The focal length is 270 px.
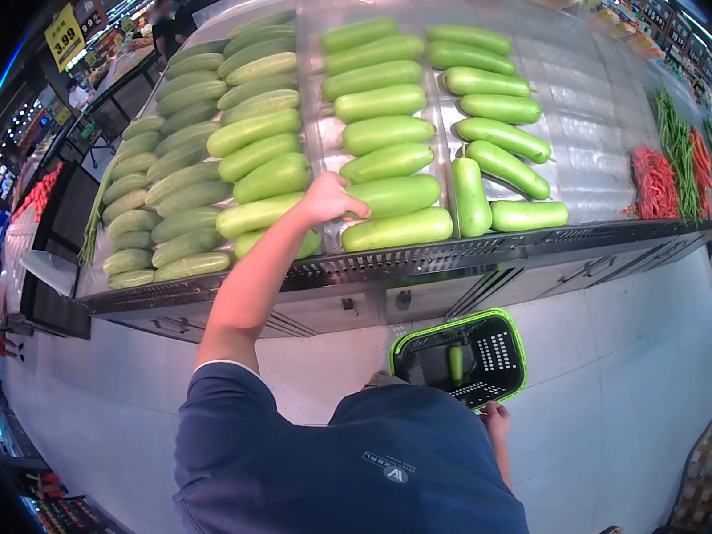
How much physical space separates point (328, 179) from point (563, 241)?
651 mm

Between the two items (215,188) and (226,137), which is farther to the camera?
(215,188)

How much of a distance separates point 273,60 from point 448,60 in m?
0.410

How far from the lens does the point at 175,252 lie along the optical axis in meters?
0.572

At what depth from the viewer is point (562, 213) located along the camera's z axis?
497mm

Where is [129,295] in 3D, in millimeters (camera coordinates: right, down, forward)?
(-708, 81, 625)

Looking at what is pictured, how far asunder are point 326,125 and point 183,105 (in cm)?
41.2

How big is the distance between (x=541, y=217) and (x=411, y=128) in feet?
1.153

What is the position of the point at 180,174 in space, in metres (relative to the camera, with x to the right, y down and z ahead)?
(-0.454, -0.236, 0.565)

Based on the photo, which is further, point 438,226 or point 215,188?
point 215,188

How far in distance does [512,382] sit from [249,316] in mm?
1122

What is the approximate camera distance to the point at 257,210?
0.527m

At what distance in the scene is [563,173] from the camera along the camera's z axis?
0.553 metres

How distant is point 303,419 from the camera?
51.09 inches

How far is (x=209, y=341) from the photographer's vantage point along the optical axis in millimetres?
304

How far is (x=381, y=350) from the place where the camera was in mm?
1366

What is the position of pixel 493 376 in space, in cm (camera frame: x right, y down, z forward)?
(67.5, 54.6, 115.0)

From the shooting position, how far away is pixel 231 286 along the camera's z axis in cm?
34.1

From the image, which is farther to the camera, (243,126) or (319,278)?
(319,278)

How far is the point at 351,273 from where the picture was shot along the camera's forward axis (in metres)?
0.642

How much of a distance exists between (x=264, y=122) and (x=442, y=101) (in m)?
0.424
